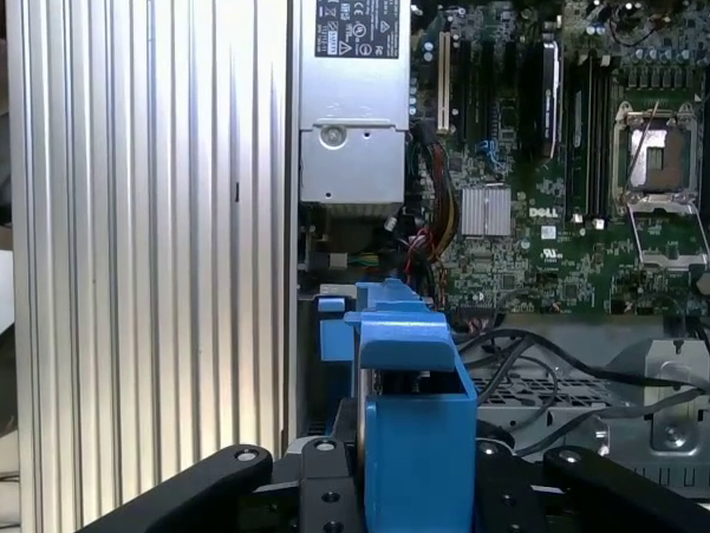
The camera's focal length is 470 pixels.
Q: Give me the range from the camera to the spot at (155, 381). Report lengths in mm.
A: 446 mm
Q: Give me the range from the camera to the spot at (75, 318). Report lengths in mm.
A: 447 mm
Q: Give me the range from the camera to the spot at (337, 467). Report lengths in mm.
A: 101 mm
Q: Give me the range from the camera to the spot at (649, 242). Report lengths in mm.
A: 430 mm
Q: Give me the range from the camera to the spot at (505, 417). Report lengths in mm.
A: 352 mm
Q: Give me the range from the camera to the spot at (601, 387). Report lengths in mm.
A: 399 mm
